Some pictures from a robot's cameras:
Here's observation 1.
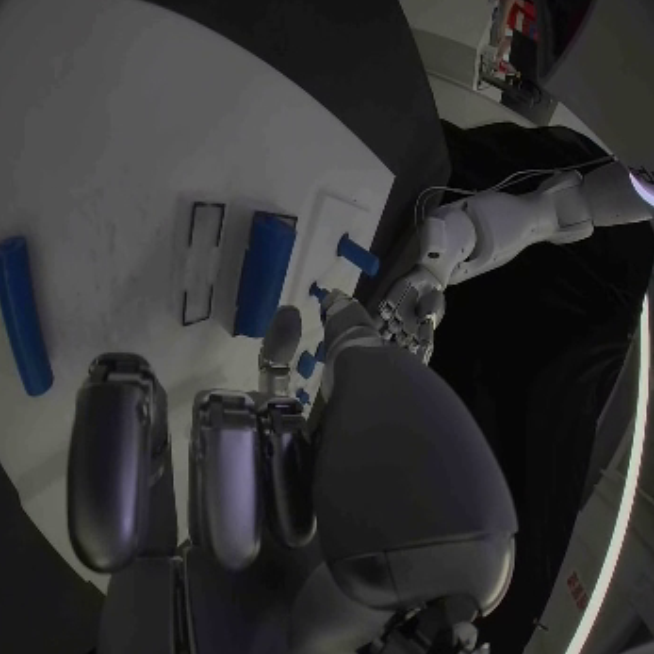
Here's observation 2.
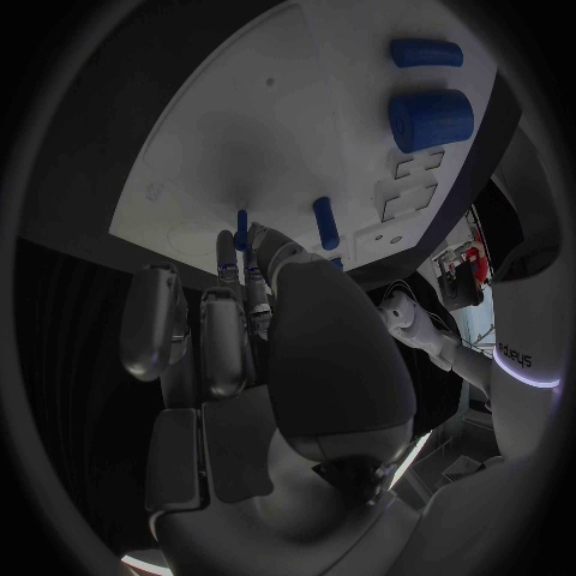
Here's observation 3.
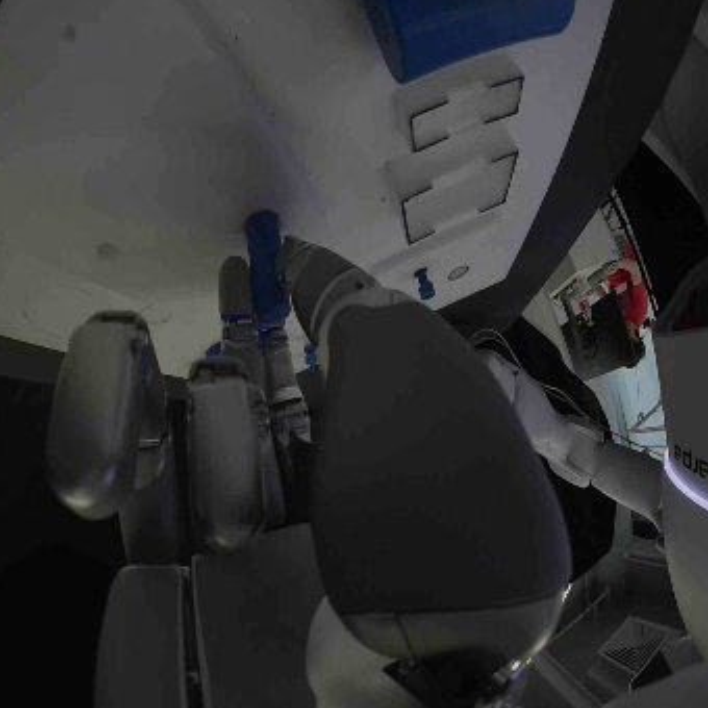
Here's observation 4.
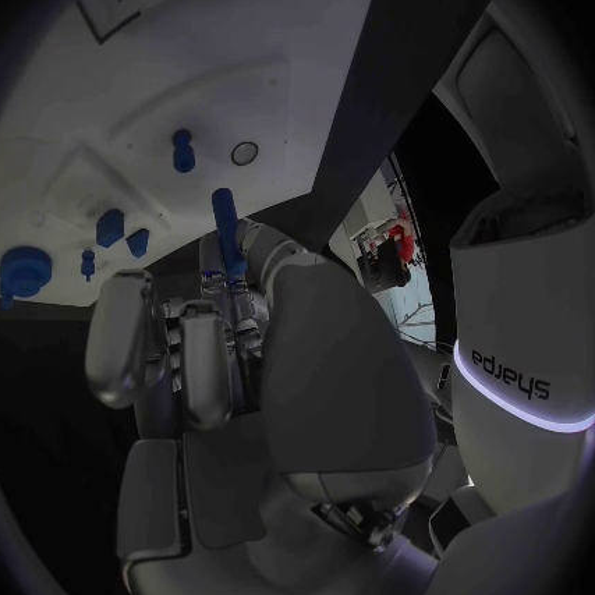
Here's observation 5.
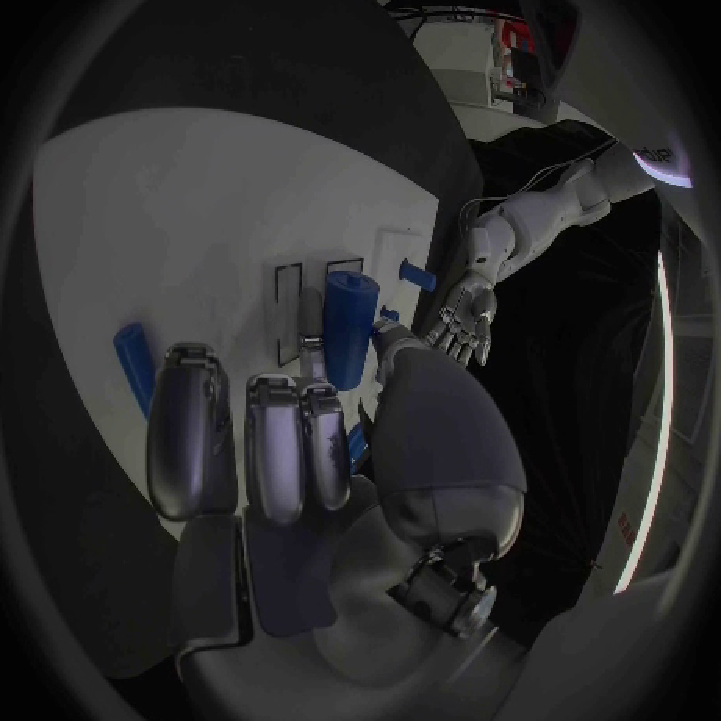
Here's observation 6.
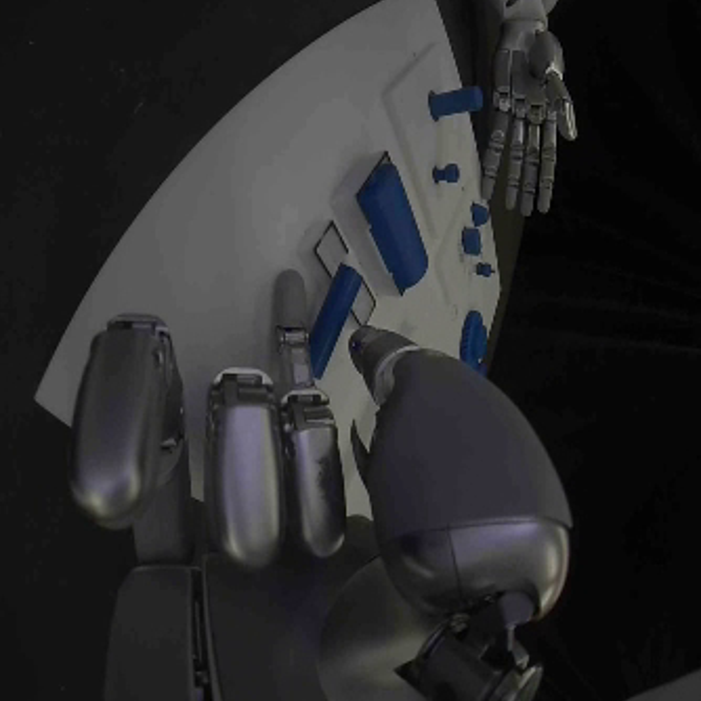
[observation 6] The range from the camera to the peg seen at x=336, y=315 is 14.4 cm.
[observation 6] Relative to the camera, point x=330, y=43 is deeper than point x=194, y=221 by 3.0 cm.
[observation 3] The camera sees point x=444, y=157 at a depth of 11.9 cm.
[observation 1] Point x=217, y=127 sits 10.8 cm from the camera.
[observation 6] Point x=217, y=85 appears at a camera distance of 10.0 cm.
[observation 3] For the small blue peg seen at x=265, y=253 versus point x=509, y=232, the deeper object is point x=509, y=232.
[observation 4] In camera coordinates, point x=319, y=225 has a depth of 40.1 cm.
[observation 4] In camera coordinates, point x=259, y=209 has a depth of 23.3 cm.
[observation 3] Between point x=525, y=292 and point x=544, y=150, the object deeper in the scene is point x=525, y=292.
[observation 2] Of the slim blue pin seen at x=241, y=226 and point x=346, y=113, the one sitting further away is the slim blue pin seen at x=241, y=226.
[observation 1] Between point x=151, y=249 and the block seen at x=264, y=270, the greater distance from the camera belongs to the block seen at x=264, y=270.
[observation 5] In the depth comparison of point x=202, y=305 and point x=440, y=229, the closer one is point x=202, y=305.
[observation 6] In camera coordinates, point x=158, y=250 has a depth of 9.7 cm.
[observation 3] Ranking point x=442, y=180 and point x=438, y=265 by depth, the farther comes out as point x=438, y=265.
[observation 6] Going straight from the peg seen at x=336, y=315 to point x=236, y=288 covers 5.1 cm.
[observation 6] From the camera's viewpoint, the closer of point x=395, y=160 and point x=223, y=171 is point x=223, y=171.
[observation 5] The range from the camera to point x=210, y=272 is 8.7 cm.
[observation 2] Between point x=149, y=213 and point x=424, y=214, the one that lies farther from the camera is point x=424, y=214.
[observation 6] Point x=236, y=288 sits 12.4 cm from the camera.
